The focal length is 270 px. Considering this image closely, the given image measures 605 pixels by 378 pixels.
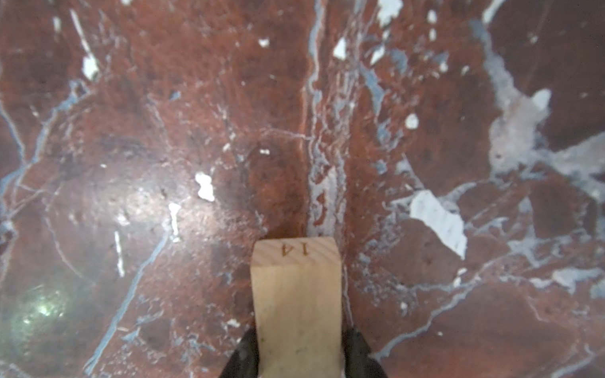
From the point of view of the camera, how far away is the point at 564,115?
3.10 inches

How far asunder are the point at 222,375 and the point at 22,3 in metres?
0.10

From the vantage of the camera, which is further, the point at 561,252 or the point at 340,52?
the point at 561,252

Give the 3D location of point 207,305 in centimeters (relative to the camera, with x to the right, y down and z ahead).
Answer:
(-3.3, 3.7, 9.2)

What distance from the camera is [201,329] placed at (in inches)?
3.73

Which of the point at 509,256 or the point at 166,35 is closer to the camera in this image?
the point at 166,35

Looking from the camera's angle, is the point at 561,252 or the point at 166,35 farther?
the point at 561,252

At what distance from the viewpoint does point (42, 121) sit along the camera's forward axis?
0.238 feet

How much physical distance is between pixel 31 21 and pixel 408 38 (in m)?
0.10

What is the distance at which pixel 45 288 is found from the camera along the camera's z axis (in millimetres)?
87

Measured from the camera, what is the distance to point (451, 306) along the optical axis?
3.79 inches

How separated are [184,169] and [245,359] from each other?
5.4 cm

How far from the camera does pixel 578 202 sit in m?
0.09

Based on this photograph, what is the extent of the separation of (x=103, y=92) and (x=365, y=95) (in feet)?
0.23

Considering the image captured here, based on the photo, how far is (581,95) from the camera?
7.7 centimetres

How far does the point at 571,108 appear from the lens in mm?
78

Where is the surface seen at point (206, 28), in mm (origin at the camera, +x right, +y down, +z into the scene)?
(-25, -38, 68)

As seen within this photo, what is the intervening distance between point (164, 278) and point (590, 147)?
5.42 inches

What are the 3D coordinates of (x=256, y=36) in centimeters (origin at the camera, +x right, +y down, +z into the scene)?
(-1.2, -3.7, 6.9)

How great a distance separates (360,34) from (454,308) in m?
0.09

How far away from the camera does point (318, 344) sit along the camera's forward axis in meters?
0.08
